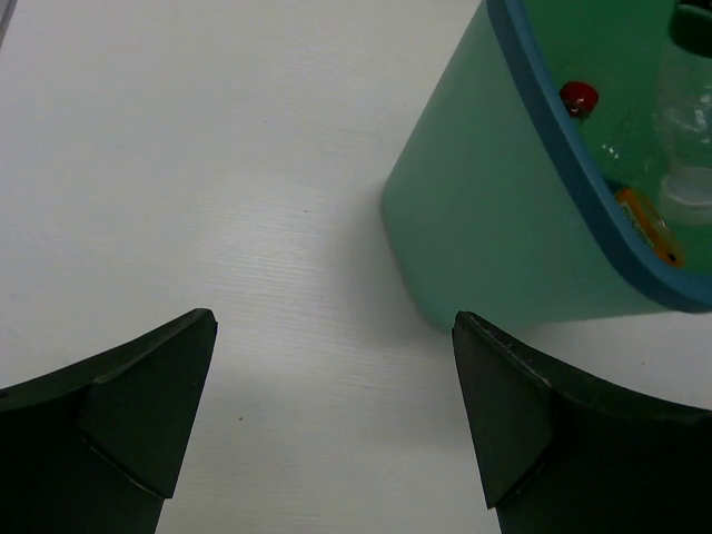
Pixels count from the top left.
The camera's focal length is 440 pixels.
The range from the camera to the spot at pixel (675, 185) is 13.2 inches.
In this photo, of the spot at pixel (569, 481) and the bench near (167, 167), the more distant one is the bench near (167, 167).
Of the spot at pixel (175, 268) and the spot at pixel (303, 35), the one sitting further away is the spot at pixel (303, 35).
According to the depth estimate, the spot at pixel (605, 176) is 14.9 inches from the camera.
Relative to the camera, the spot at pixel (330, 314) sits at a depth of 16.1 inches.
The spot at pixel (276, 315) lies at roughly 15.7 inches from the camera.
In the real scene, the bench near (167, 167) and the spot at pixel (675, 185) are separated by 17.1 inches, point to point.
